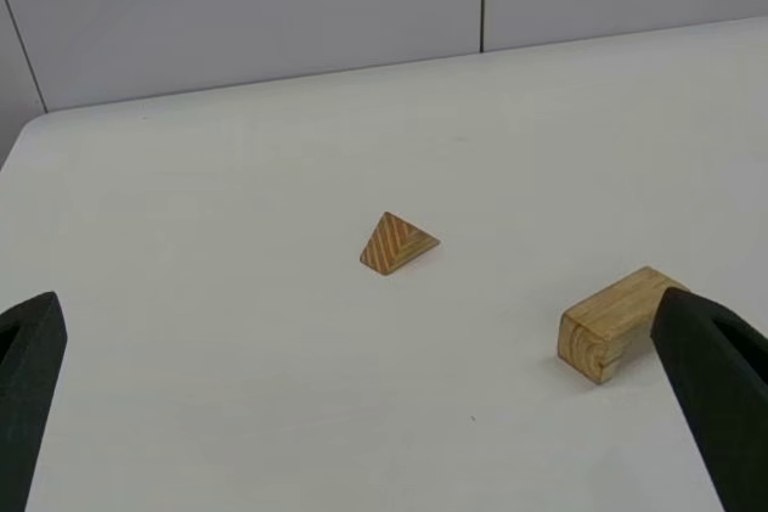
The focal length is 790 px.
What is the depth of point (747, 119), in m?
0.560
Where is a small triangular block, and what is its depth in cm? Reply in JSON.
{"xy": [396, 243], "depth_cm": 47.1}
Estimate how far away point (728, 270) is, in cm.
43.7
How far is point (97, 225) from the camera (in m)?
0.549
